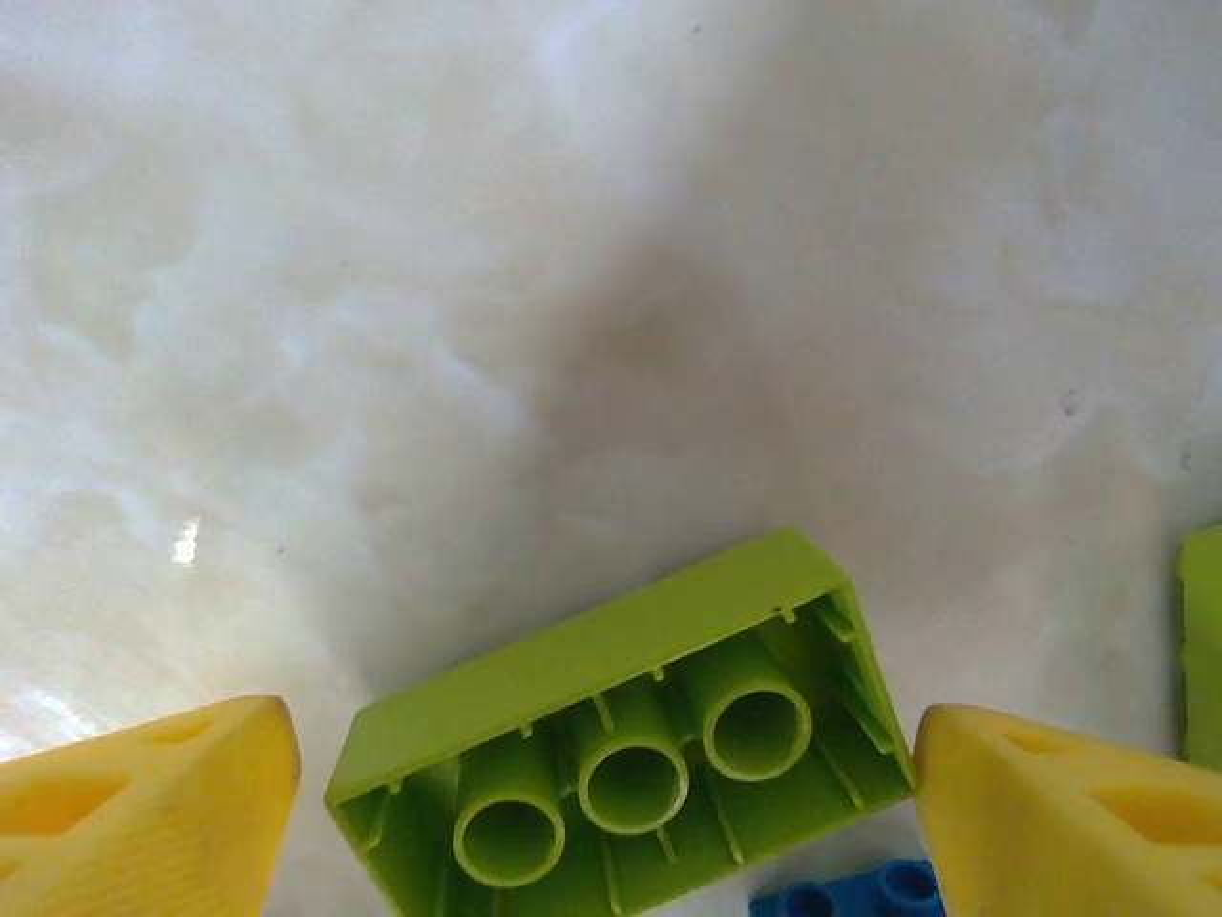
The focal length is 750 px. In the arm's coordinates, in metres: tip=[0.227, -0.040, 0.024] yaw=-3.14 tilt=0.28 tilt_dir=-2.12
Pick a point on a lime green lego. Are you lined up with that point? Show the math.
Lime green lego: at (722, 753)
Spot straight below the gripper: (604, 739)
Gap right in the picture ~ 0.014 m
Gap up in the picture ~ 0.000 m
Picture right, in the arm's axes = (cos(yaw), sin(yaw)) = (cos(-3.14), sin(-3.14)) = (-1.000, -0.002)
Picture up, in the arm's axes = (-sin(yaw), cos(yaw)) = (0.002, -1.000)
Move = gap right * picture right + gap up * picture up = 0.014 * (-1.000, -0.002) + 0.000 * (0.002, -1.000) = (-0.014, 0.000) m
Goal = tip + move = (0.227, -0.040) + (-0.014, 0.000) = (0.213, -0.040) m
Distance to move = sqrt((-0.014)**2 + 0.000**2) = 0.014 m
Lined up (within 0.02 m)? 0.014 < 0.02, so yes
